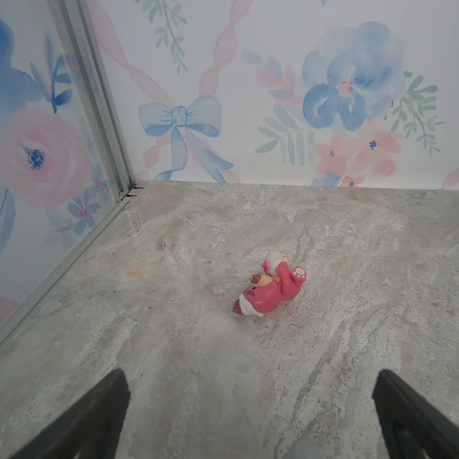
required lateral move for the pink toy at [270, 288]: right
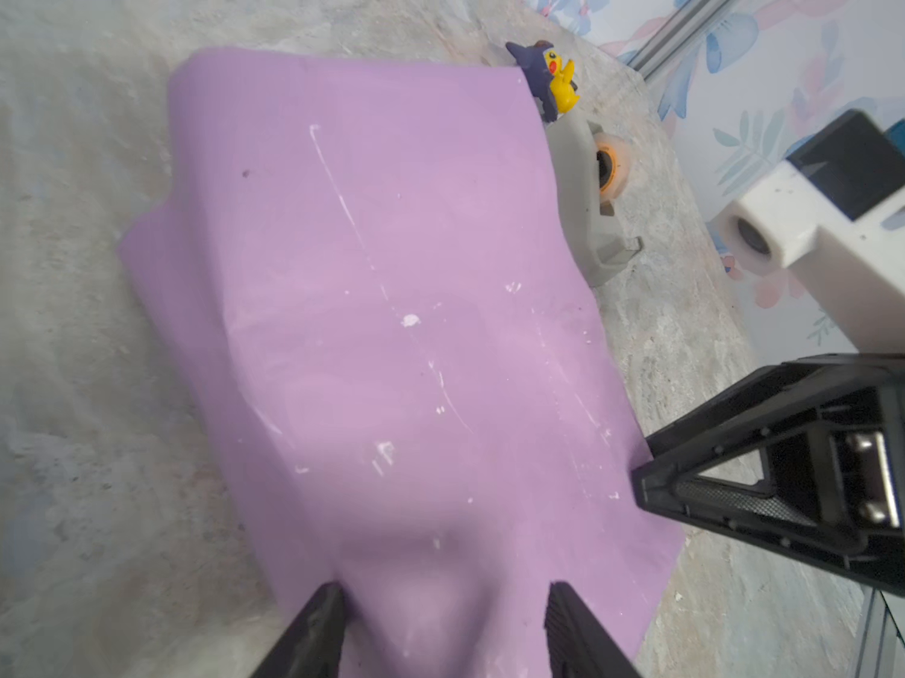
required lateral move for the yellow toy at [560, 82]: right
